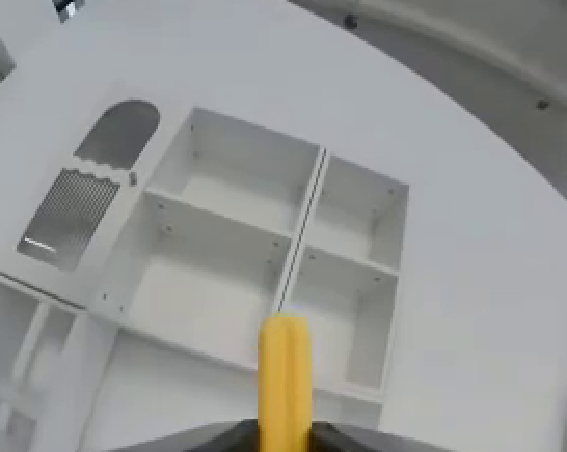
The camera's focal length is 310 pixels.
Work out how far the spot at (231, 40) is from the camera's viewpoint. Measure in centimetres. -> Roughly 150.4 cm from the viewpoint.
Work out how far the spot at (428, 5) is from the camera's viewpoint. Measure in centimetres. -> Roughly 377.3 cm from the viewpoint.
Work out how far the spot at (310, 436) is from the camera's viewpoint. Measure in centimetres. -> Roughly 9.5 cm from the viewpoint.
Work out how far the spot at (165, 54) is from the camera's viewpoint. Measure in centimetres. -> Roughly 138.0 cm from the viewpoint.
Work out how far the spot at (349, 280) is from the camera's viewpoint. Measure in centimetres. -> Roughly 86.5 cm from the viewpoint.
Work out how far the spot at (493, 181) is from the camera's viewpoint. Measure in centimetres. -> Roughly 131.7 cm from the viewpoint.
